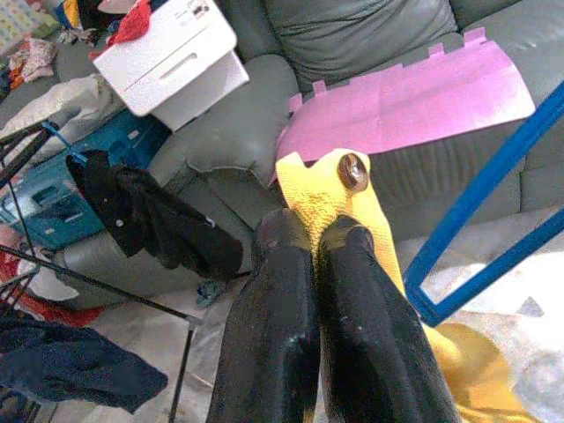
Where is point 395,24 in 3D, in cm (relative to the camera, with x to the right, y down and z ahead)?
(33.4, -56.8, 105.7)

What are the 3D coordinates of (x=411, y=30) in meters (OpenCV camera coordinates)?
(0.384, -0.548, 1.054)

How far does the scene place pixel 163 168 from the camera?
0.97 m

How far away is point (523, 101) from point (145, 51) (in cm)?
92.4

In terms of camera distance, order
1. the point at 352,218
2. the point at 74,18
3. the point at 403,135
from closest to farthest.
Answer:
the point at 352,218 < the point at 403,135 < the point at 74,18

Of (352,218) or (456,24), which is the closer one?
(352,218)

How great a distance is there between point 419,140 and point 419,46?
0.50m

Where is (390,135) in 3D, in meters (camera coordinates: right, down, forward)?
(0.237, -0.172, 0.785)

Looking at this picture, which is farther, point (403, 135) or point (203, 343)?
point (203, 343)

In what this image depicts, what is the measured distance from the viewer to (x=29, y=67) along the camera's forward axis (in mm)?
1515

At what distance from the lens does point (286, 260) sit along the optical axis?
71mm

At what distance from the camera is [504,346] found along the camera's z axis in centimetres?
77.7

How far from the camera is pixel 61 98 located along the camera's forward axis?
3.416ft

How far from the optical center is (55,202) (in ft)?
3.53

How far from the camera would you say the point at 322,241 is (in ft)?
0.29

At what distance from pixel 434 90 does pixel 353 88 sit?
247 mm

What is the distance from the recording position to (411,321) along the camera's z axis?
0.204 ft

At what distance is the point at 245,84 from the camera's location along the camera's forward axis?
3.606 ft

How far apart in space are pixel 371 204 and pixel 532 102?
29.84 inches

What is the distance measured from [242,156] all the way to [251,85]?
0.33 metres

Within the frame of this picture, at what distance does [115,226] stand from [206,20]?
0.62m

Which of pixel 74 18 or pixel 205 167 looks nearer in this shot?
pixel 205 167

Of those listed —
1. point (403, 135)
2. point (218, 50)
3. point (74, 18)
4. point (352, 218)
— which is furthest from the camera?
point (74, 18)
